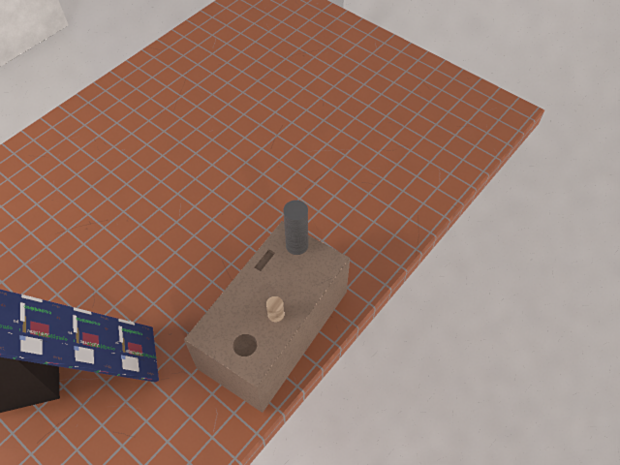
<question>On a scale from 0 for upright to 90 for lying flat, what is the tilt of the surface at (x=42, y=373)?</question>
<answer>0°</answer>
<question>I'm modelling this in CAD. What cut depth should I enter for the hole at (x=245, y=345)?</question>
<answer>0.01 metres</answer>
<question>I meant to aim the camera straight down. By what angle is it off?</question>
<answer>34°</answer>
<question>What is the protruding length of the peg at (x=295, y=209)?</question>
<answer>0.06 metres</answer>
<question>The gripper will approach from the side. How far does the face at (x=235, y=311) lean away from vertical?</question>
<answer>90°</answer>
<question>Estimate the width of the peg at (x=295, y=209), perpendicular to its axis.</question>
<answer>0.02 metres</answer>
